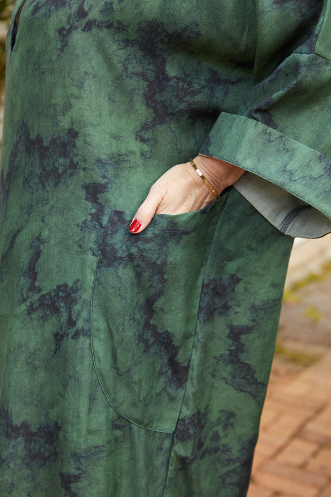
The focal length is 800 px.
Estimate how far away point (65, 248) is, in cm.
94.5
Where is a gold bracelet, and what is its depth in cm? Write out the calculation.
Position in the image: (204, 179)
Edges: (190, 159), (218, 197)
Apparent size = √((218 - 190)² + (197 - 159)²) = 47 px
True size ≈ 5.8 cm
Distance from the camera = focal length × true size / apparent size = 800 × 5.8 / 47 = 98.7 cm
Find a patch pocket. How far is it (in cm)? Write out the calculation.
Position in the image: (149, 311)
Edges: (134, 422), (164, 215)
Apparent size = √((164 - 134)² + (422 - 215)²) = 209 px
True size ≈ 25.2 cm
Distance from the camera = focal length × true size / apparent size = 800 × 25.2 / 209 = 96.5 cm
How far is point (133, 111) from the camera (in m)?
0.946
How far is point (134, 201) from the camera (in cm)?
95.2
